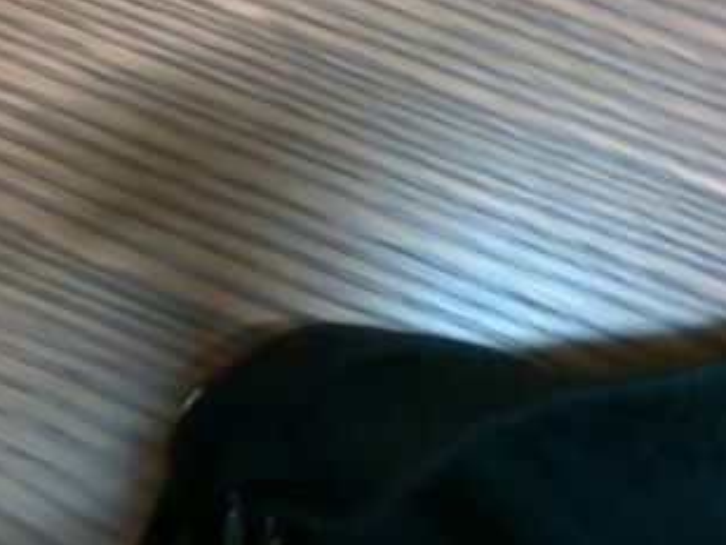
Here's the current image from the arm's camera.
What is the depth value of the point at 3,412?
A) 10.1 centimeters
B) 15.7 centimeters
A
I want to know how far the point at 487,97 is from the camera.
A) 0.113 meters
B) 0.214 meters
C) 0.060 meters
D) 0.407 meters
A
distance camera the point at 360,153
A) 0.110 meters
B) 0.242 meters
A
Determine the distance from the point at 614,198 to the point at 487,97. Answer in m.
0.023 meters
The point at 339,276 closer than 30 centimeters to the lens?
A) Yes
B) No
A
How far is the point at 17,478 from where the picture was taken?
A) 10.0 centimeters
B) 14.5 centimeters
A
